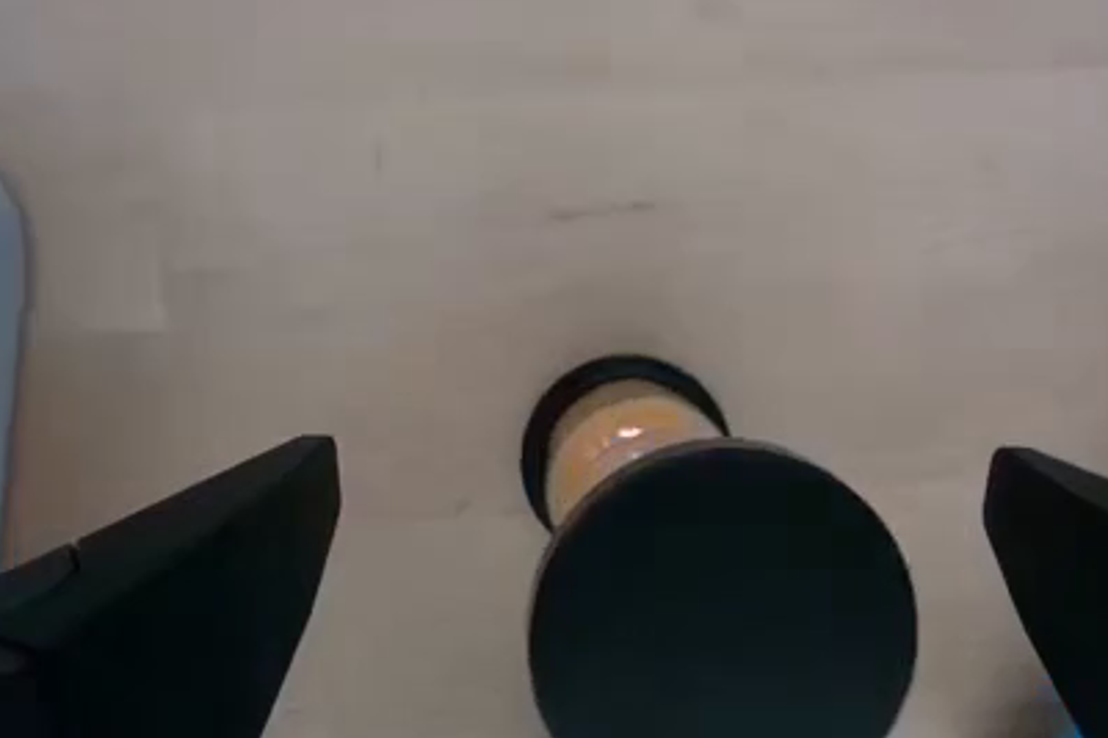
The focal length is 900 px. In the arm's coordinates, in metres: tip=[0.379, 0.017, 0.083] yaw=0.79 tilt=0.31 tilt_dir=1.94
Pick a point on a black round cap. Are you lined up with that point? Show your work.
Black round cap: at (722, 609)
Going straight down, the gripper lands at: (657, 480)
Gap right in the picture ≈ 0.007 m
Gap up in the picture ≈ -0.014 m
Picture right, in the arm's axes = (cos(yaw), sin(yaw)) = (cos(0.79), sin(0.79)) = (0.704, 0.710)
Picture up, in the arm's axes = (-sin(yaw), cos(yaw)) = (-0.710, 0.704)
Move = gap right × picture right + gap up × picture up = 0.007 × (0.704, 0.710) + (-0.014) × (-0.710, 0.704) = (0.015, -0.005) m
Goal = tip + move = (0.379, 0.017) + (0.015, -0.005) = (0.394, 0.012) m
Length of the move = √(0.015² + (-0.005)²) = 0.016 m
Lined up (within 0.02 m)? 0.016 < 0.02, so yes
